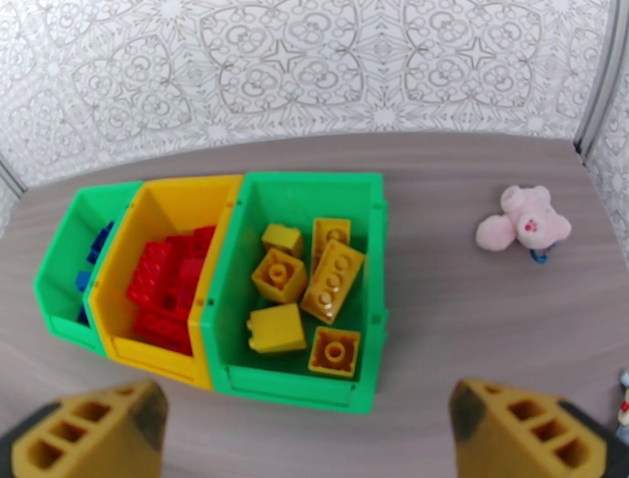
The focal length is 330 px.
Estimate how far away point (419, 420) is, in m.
0.222
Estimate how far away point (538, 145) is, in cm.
36.6
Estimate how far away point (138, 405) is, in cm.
7.3
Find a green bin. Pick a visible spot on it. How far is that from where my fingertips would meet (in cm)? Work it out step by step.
Where the fingertips would meet: at (318, 405), depth ≈ 9.0 cm
Green bin: at (271, 198), depth ≈ 29.3 cm
Forward = object depth − fingertip depth = 29.3 − 9.0 = 20.3 cm
Right of the fingertips ≈ -3.8 cm
Down from the fingertips ≈ -8.8 cm
Distance = √(forward² + right² + down²) = √(20.3² + (-3.8)² + (-8.8)²) = 22.4 cm
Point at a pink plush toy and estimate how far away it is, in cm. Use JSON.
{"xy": [529, 219], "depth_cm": 25.8}
